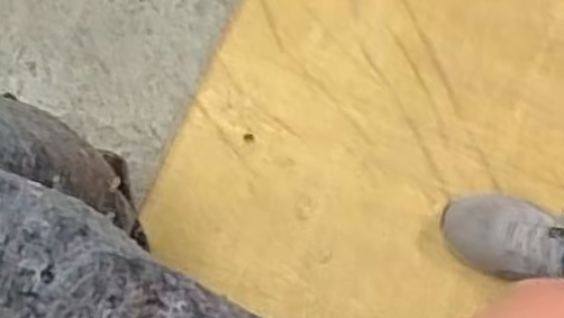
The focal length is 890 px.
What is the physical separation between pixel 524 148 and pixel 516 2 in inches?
8.18

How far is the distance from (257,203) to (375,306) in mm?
199

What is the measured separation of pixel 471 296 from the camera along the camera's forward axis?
44.64 inches

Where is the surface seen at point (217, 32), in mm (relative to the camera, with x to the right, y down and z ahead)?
(-89, -175, 1221)

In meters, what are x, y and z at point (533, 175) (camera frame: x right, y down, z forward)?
(0.329, 0.022, 1.164)

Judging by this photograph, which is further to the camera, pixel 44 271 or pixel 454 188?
pixel 454 188

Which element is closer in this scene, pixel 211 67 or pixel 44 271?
pixel 44 271

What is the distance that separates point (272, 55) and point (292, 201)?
0.202m

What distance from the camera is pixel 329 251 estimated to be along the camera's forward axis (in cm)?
114.6

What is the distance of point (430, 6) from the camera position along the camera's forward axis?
1223mm

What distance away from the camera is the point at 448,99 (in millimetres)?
1187

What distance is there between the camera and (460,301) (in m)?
1.131

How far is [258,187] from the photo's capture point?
1.158 metres

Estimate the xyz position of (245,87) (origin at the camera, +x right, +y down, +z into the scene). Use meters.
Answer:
(-0.049, -0.096, 1.188)

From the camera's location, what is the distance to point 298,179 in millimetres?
1163

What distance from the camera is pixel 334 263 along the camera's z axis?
1.143 m

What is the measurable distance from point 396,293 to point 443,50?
33.6 centimetres

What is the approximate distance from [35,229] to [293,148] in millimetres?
666

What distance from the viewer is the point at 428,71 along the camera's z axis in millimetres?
1194

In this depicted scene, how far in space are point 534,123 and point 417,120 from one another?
0.504 feet
